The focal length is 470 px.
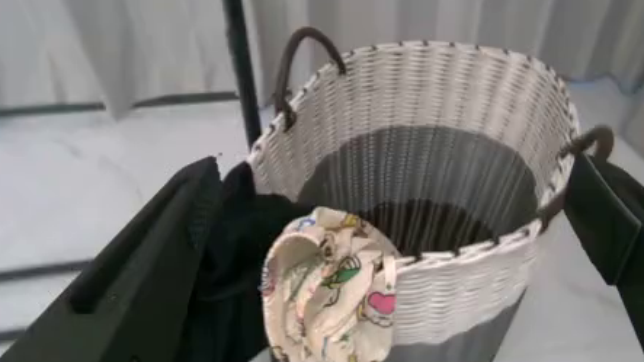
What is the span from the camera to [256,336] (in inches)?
16.73

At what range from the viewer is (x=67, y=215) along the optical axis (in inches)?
41.92

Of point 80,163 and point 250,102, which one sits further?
point 80,163

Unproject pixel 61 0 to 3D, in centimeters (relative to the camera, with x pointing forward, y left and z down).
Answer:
(114.0, 60.9, -42.3)

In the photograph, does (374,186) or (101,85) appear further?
(101,85)

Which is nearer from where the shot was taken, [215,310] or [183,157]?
[215,310]

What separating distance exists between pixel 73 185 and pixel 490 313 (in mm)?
1008

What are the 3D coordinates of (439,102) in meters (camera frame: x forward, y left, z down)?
(0.740, -0.188, -0.125)

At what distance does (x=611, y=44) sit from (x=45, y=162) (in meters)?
1.637

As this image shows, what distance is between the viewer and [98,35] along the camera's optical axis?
1.243 metres

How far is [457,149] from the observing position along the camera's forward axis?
0.784 metres

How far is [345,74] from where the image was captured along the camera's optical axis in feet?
2.139

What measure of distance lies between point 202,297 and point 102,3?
1085mm

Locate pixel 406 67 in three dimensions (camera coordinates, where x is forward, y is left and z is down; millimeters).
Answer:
(699, -126, -170)

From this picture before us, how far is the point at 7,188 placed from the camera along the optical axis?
3.714 ft

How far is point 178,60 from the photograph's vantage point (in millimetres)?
1353

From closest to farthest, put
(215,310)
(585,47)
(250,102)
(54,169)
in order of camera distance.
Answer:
1. (215,310)
2. (250,102)
3. (54,169)
4. (585,47)

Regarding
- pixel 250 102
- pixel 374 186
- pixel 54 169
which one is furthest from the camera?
pixel 54 169

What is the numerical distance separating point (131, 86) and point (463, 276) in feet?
4.010

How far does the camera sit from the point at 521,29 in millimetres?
1312

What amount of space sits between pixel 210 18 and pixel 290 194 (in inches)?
33.39

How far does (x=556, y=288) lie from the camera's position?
0.885m

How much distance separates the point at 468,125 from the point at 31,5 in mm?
1112
